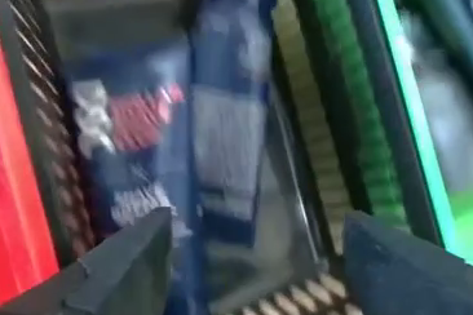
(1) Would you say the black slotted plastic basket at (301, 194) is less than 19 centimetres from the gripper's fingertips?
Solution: yep
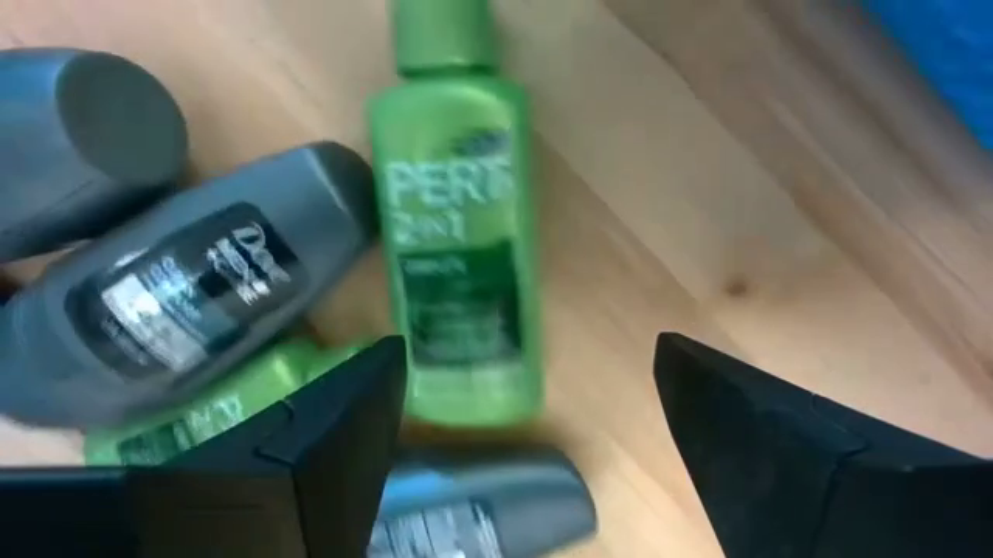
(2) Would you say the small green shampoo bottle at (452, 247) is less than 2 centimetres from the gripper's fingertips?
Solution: nope
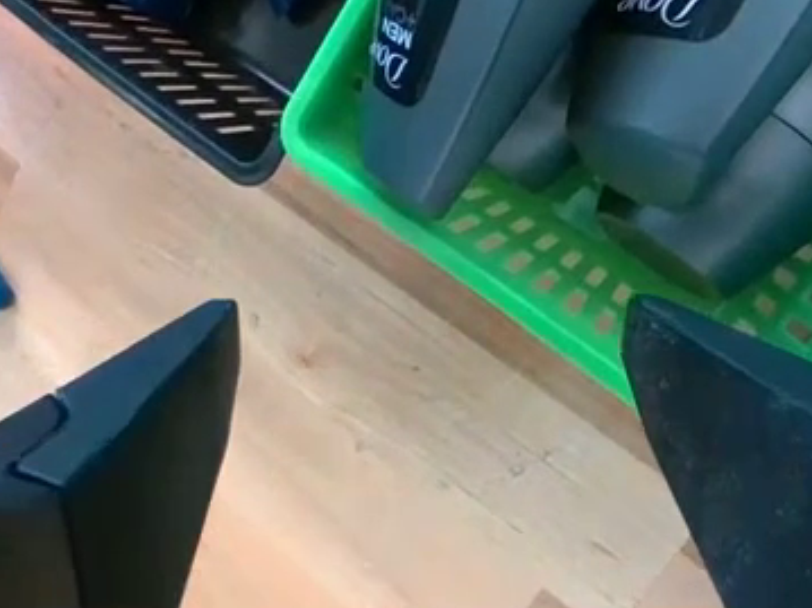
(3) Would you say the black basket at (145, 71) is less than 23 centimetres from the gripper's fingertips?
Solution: yep
